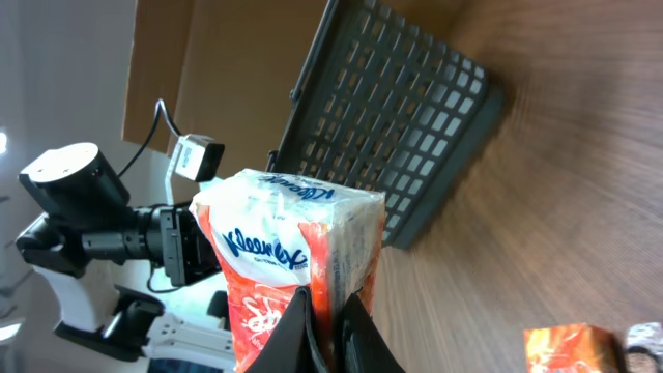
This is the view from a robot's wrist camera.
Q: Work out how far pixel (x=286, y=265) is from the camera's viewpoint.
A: 3.4 in
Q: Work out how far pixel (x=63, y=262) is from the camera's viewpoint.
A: 13.4 in
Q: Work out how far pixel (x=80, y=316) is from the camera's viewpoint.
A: 17.4 in
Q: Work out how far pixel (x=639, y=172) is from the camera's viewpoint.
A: 10.3 in
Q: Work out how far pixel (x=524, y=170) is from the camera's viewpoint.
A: 15.1 in
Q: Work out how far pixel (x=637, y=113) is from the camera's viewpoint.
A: 11.1 in
